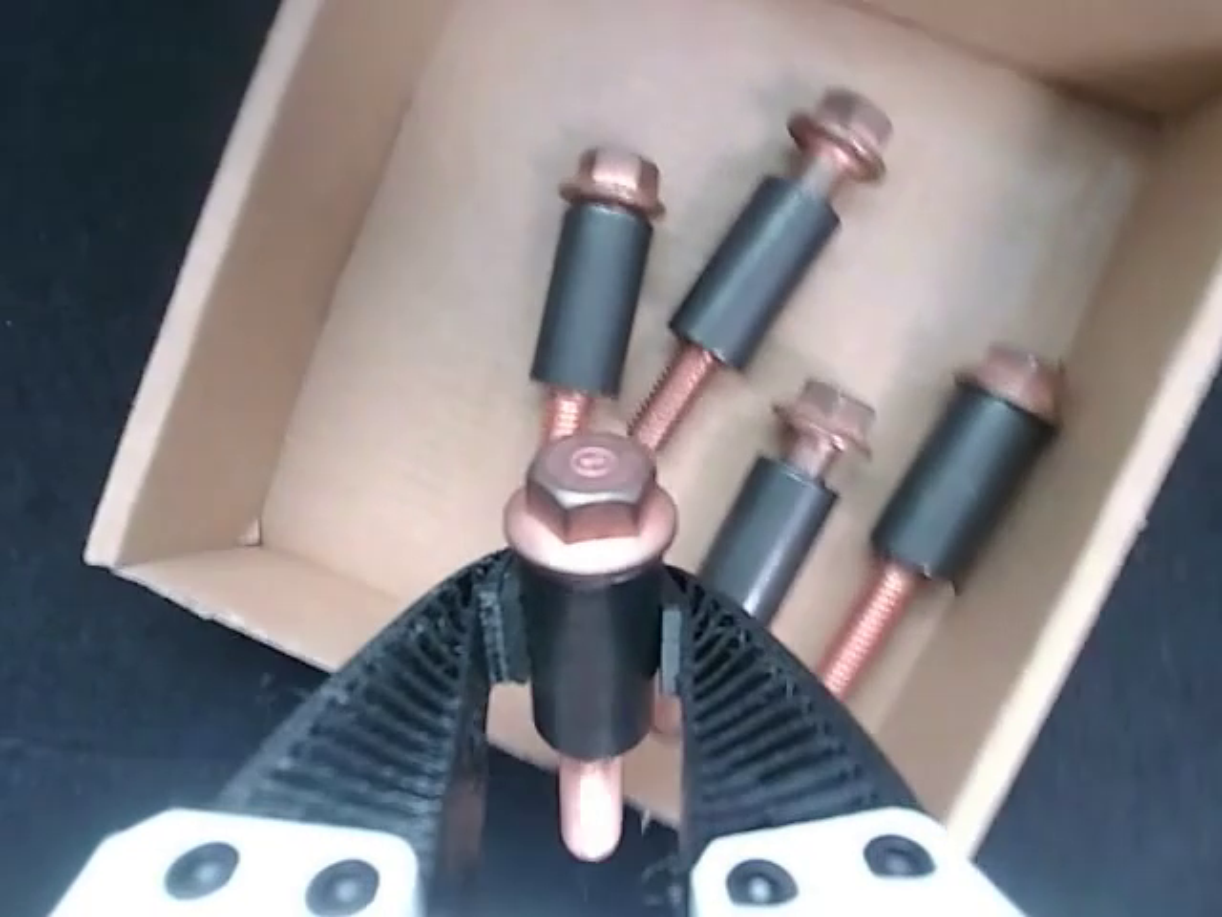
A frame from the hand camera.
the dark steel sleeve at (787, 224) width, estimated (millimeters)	15
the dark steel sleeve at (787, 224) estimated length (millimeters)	33
